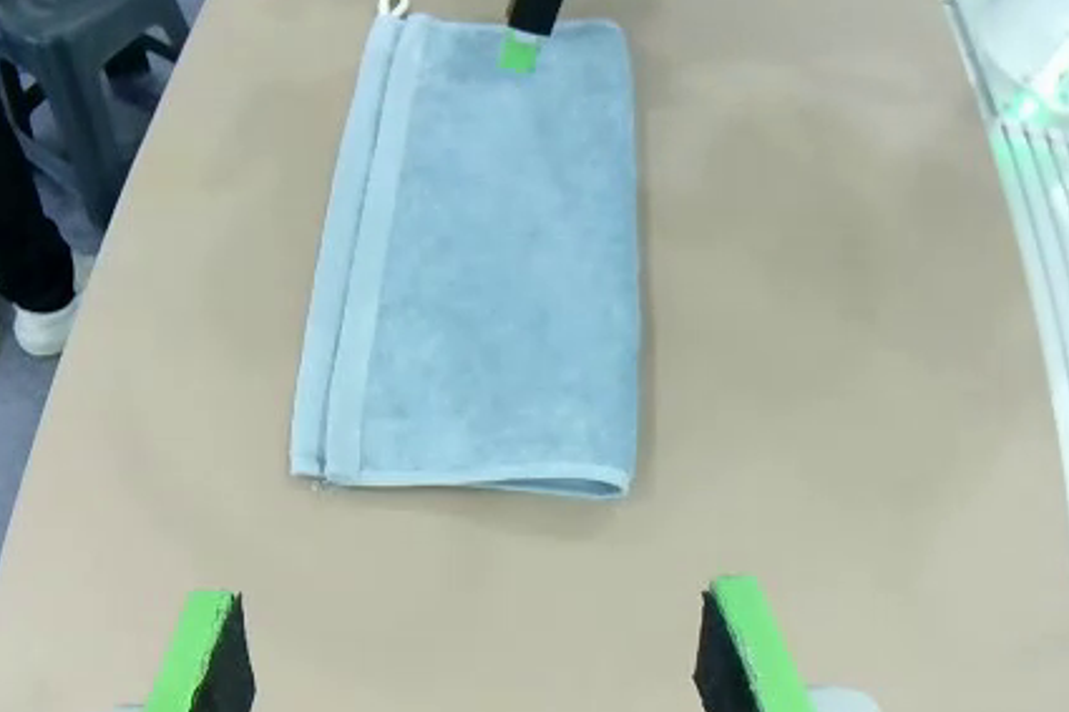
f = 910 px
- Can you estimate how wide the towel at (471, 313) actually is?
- around 0.181 meters
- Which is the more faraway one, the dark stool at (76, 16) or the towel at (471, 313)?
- the dark stool
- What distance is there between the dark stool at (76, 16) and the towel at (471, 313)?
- around 1.087 meters
